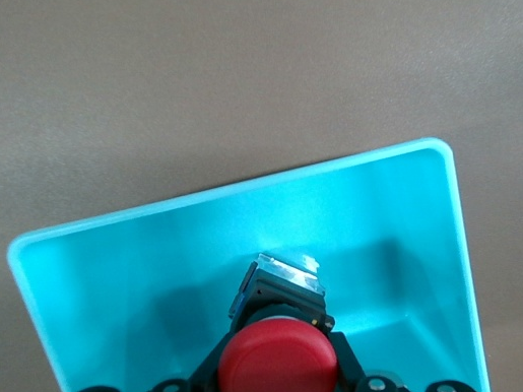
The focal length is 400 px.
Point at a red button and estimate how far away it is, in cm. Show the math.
Position in the image: (278, 367)
Opposite edges: (218, 373), (336, 373)
Span in pixels = 336 − 218 = 118 px
True span ≈ 3.8 cm
Distance = focal length × true span / span in pixels = 400 × 3.8 / 118 = 12.9 cm
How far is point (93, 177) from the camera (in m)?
0.189
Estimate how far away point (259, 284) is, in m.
0.158
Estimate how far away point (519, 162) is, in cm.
20.2
